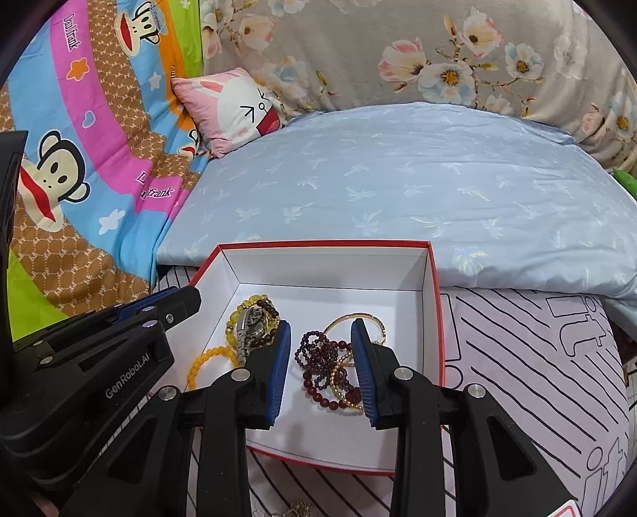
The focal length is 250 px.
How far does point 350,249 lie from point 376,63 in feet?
2.76

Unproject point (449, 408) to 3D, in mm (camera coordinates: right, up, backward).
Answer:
(43, -47, -64)

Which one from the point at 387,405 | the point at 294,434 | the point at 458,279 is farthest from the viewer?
the point at 458,279

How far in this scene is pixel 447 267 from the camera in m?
0.22

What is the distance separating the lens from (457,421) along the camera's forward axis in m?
0.06

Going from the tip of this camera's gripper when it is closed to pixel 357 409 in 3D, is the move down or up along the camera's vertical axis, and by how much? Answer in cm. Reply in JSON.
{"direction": "down", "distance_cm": 7.7}

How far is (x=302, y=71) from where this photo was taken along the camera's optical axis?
721 mm

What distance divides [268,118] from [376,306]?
85.9 cm

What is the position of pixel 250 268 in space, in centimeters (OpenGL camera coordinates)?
(-8.2, -0.1, -28.4)

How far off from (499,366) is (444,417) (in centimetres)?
15.9

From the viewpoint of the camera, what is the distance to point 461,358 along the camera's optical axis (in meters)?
0.18

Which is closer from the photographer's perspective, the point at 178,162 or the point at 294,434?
the point at 294,434

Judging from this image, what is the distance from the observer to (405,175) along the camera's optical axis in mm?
371

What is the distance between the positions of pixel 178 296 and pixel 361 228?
0.22m

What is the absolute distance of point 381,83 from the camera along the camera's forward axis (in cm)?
70.8

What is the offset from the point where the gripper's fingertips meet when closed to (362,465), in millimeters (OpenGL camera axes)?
(30, -110, -8)

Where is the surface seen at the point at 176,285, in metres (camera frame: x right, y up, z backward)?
(-0.220, -0.028, -0.334)

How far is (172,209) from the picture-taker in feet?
1.40

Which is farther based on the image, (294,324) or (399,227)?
(399,227)

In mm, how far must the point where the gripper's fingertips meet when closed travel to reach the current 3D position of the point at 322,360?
85

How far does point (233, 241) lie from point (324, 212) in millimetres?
129

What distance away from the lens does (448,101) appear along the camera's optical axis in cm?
68.2

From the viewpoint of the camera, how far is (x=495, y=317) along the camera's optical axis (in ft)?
0.65

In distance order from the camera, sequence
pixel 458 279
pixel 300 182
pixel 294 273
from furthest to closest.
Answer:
1. pixel 300 182
2. pixel 294 273
3. pixel 458 279

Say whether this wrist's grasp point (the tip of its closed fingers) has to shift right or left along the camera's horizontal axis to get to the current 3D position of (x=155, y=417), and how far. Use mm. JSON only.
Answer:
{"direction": "left", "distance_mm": 51}

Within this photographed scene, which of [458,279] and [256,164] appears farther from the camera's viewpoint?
[256,164]

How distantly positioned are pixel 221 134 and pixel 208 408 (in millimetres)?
831
